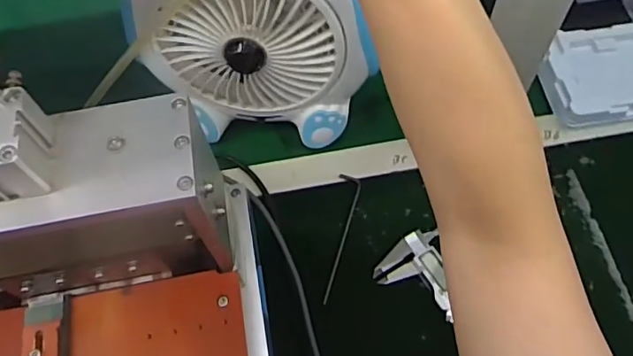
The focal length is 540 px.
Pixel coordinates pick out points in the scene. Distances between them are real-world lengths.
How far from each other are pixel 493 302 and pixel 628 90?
0.440 m

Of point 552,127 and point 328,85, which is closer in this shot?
point 328,85

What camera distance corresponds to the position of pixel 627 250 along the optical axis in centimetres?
55.6

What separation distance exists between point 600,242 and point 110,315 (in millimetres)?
479

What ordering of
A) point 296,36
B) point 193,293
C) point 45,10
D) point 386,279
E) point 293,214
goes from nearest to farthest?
point 193,293 < point 296,36 < point 386,279 < point 293,214 < point 45,10

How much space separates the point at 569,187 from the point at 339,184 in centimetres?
25.3

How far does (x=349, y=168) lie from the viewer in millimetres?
624

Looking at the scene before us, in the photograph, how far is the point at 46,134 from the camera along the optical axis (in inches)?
13.61

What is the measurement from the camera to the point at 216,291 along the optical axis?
435 millimetres

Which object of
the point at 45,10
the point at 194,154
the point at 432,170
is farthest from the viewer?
the point at 45,10

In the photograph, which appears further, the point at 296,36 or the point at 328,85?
the point at 328,85

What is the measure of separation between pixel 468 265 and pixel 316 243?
0.953ft

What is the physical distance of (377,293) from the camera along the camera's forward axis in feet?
1.783

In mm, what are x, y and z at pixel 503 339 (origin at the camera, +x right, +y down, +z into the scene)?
(101, 87, 290)

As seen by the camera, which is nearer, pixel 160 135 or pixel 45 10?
pixel 160 135

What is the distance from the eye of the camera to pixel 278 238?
0.556 m

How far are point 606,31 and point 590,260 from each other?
0.290 metres

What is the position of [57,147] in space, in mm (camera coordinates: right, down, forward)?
(-168, -20, 349)

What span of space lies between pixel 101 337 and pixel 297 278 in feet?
0.625

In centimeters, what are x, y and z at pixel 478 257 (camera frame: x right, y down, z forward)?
(9.1, 4.4, 30.3)

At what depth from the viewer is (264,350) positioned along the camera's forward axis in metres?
0.464

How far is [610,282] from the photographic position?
54.6 cm

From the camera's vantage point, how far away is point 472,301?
306 millimetres
